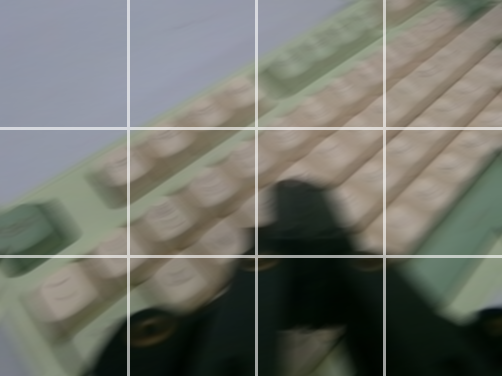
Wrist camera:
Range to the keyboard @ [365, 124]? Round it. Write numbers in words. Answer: Fifteen centimetres.
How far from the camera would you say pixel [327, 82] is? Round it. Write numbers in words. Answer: Sixteen centimetres.
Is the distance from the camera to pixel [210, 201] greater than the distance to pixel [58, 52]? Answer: Nope.
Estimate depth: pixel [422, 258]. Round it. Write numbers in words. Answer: Twelve centimetres.
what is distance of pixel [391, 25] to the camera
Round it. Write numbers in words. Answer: Nineteen centimetres.
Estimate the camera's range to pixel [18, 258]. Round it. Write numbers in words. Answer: Eleven centimetres.
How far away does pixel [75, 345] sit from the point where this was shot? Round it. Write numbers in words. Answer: Ten centimetres.
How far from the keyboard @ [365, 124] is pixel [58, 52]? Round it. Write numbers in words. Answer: Nineteen centimetres.
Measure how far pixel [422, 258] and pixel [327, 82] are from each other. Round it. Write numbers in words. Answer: Nine centimetres.
